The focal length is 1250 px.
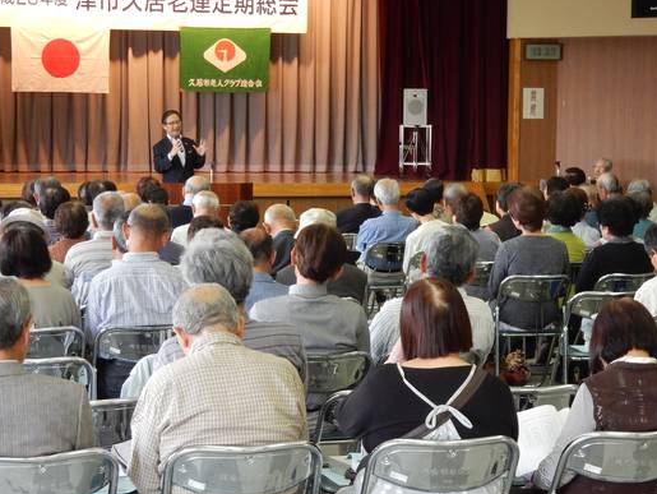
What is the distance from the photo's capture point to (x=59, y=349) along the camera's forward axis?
5.05m

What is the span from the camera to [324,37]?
16596 millimetres

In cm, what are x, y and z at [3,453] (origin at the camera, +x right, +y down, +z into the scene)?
(-84, 53, 321)

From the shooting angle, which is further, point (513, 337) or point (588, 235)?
point (588, 235)

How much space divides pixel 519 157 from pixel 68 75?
5.64 m

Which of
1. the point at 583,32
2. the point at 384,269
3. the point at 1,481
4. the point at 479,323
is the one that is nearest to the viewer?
the point at 1,481

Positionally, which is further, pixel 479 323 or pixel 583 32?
pixel 583 32

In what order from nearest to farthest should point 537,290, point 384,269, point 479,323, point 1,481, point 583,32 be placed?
1. point 1,481
2. point 479,323
3. point 537,290
4. point 384,269
5. point 583,32

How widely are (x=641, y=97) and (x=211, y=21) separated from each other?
5.37 metres

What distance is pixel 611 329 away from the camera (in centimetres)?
376

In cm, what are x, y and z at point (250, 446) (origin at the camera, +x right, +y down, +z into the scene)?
(-21, 54, 339)

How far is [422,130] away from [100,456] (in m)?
13.5

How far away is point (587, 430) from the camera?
369 cm

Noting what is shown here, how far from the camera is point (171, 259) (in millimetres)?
7089

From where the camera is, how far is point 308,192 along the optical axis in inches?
551

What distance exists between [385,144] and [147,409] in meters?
13.3

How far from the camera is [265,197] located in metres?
13.8

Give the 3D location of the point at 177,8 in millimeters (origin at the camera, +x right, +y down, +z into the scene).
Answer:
(-1851, -2932, 15432)

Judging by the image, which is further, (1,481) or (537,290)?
(537,290)

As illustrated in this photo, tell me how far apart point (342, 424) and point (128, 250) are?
110 inches

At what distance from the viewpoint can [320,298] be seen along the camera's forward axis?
4.81m

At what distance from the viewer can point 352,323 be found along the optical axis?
4.78m

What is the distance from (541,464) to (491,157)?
12.2 meters
